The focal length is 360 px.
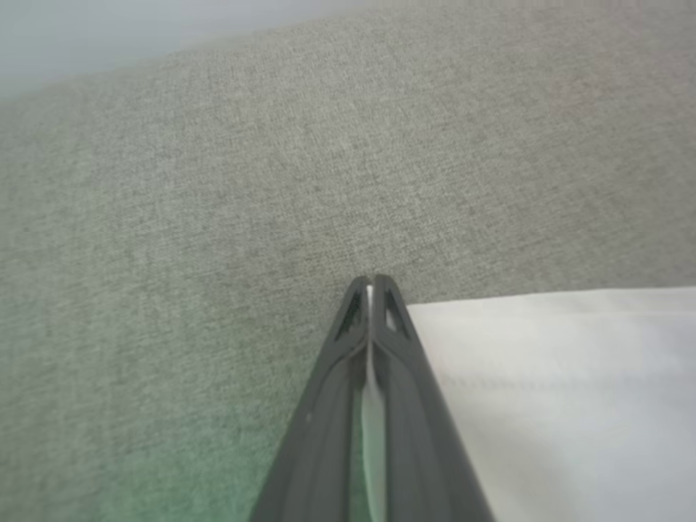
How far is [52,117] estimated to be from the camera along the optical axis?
0.112 metres

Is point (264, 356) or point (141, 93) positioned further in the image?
point (141, 93)

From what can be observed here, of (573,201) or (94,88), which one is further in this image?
(94,88)

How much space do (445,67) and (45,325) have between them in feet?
0.436

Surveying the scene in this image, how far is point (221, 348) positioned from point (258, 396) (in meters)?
0.014

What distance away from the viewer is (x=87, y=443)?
0.076 meters

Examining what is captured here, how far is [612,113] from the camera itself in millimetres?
102

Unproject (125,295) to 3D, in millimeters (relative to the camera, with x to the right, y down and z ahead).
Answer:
(-55, 9, 89)

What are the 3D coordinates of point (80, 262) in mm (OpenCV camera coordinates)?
(-70, 0, 94)

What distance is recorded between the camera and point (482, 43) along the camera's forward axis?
116 millimetres

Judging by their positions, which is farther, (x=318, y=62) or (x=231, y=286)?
(x=318, y=62)

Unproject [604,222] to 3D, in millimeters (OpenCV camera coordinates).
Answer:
(66, -10, 87)

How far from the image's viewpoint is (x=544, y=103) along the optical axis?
0.342ft

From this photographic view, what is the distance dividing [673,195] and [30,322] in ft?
0.559

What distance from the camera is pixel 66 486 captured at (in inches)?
2.89

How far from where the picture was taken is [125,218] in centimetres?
9.8

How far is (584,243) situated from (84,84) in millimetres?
158

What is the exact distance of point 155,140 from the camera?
0.349 feet

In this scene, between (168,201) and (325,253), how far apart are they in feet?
0.152

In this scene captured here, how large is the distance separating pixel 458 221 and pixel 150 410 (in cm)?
8.5

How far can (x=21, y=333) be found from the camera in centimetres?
8.7
